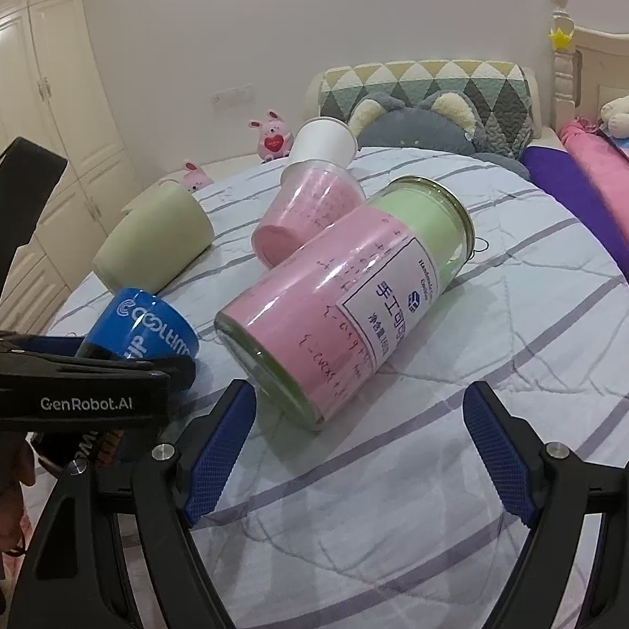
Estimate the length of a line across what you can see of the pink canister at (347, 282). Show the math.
Physical size ≈ 5.8 cm
Edge pixels: (312, 239), (398, 344)
Size in the image = √((398 - 312)² + (344 - 239)²) = 136 px
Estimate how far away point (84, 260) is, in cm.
136.6
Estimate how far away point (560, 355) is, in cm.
14.4
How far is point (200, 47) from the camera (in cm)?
96.9
